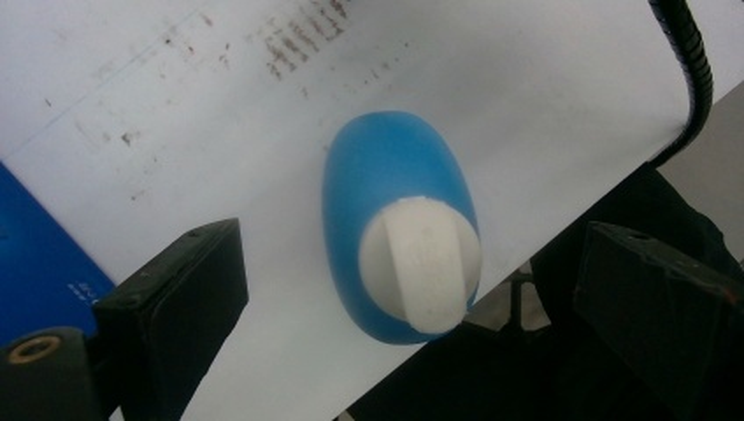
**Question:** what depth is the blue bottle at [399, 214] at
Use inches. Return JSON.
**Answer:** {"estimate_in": 3.9}

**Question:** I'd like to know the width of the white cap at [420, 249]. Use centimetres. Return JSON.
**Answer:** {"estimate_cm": 3.1}

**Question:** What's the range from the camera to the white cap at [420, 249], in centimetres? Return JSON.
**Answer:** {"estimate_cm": 9.3}

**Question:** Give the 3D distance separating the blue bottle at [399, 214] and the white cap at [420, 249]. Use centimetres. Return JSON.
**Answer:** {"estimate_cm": 1.2}

